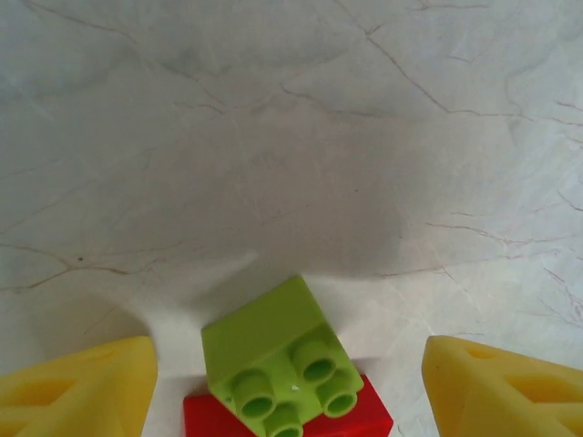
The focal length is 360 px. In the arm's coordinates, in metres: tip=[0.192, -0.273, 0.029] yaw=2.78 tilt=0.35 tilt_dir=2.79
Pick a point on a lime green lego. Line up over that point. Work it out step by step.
Lime green lego: pixel (273, 351)
Where the gripper would land: (289, 354)
Error right in the image ~ -0.006 m
Error up in the image ~ 0.010 m
Image right, in the arm's axes = (cos(yaw), sin(yaw)) = (cos(2.78), sin(2.78)) = (-0.935, 0.354)
Image up, in the arm's axes = (-sin(yaw), cos(yaw)) = (-0.354, -0.935)
Move = error right * image right + error up * image up = -0.006 * (-0.935, 0.354) + 0.010 * (-0.354, -0.935) = (0.002, -0.011) m
Target = tip + move = (0.192, -0.273) + (0.002, -0.011) = (0.194, -0.284) m
Distance to move = sqrt(0.002**2 + (-0.011)**2) = 0.011 m
Already lined up (within 0.02 m)? 0.011 < 0.02, so yes
